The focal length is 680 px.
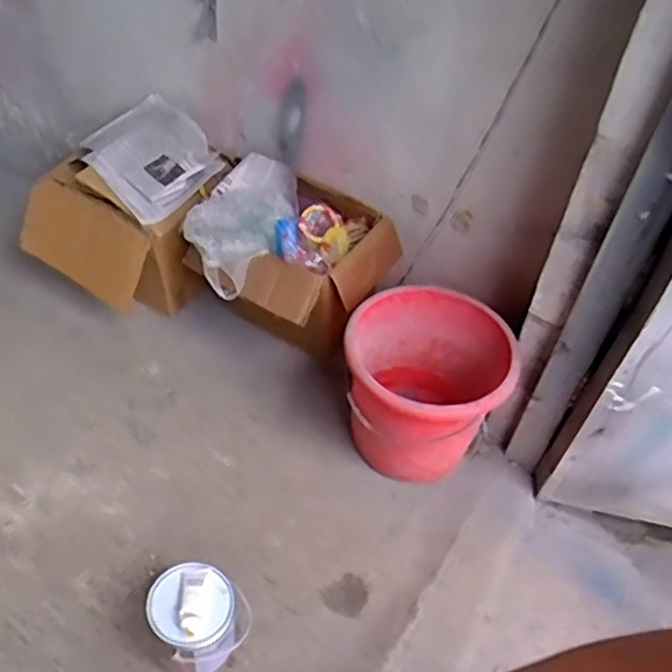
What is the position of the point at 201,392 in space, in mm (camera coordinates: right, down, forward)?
(-372, 156, 1857)

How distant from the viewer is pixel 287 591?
1.421 meters

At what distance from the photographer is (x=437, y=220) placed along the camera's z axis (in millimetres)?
1844

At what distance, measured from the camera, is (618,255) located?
1.295 metres

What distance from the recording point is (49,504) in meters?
1.516

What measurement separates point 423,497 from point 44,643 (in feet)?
2.894

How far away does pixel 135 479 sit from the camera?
1572mm

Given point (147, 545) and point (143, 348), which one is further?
point (143, 348)

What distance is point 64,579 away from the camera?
138.8 centimetres

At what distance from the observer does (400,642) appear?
4.451 ft

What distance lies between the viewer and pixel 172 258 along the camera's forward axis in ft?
6.018

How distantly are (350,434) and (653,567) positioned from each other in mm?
841

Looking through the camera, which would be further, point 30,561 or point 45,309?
point 45,309

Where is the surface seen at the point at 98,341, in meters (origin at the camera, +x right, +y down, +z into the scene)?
(-0.656, 0.015, 1.844)

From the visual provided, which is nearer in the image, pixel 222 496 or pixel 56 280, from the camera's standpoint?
pixel 222 496

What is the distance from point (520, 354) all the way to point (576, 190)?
42.2 centimetres

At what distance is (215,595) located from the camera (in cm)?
119.4

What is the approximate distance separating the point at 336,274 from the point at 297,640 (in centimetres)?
91.2

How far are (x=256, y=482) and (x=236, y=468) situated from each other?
0.066 metres

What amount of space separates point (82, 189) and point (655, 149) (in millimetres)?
1369

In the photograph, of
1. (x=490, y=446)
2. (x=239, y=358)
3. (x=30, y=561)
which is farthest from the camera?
(x=239, y=358)

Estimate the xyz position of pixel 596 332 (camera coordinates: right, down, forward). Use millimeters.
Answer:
(525, -6, 1395)

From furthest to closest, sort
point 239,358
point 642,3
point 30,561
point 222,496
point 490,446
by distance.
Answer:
point 239,358 → point 490,446 → point 222,496 → point 30,561 → point 642,3
